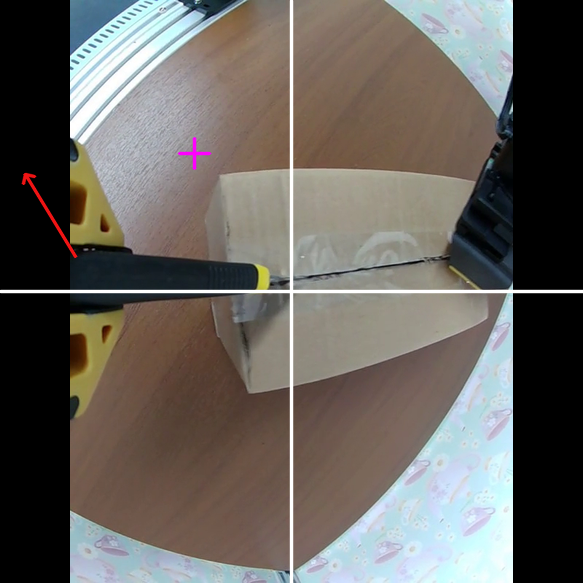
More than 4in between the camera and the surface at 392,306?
Yep
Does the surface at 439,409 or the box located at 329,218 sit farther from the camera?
The surface at 439,409
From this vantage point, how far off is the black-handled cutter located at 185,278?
3.5in
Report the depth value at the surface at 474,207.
6.5in
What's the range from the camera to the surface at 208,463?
13.6in
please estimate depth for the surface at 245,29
11.9in
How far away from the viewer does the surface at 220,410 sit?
13.5in
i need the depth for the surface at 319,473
15.5in
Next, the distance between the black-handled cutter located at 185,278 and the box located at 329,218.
4.4in
